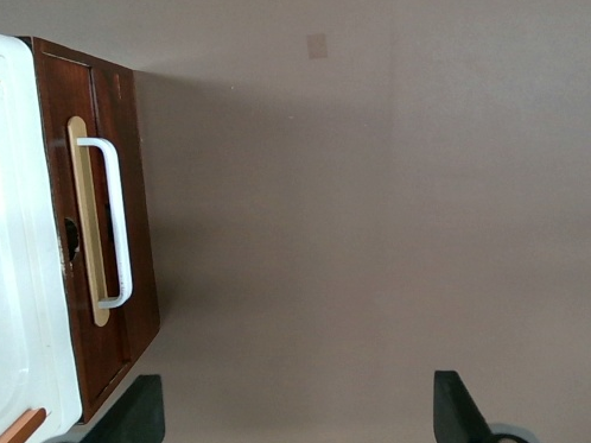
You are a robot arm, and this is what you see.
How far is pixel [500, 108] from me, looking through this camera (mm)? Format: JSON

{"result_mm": 545}

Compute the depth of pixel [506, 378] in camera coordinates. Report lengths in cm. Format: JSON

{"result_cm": 62.8}

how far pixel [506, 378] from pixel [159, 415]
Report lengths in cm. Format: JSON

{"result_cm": 60.7}

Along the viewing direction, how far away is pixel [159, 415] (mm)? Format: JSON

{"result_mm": 150}

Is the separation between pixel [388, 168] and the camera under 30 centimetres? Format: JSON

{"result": false}

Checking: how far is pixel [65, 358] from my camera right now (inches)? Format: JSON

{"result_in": 16.5}

